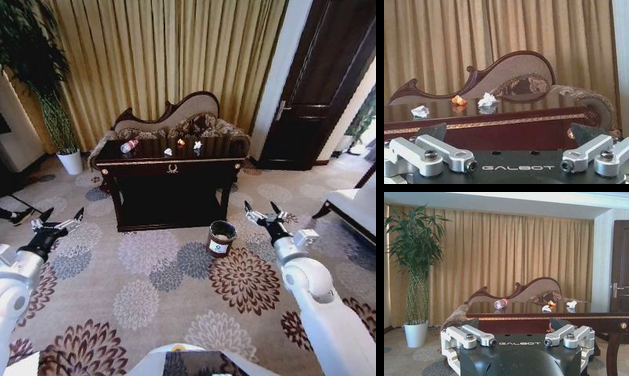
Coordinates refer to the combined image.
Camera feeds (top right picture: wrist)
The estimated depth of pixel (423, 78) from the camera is 3.06 m.
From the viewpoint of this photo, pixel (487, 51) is 3.04 m away.
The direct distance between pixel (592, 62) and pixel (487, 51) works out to 1.29 m.
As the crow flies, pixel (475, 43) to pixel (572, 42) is 1.17 m.
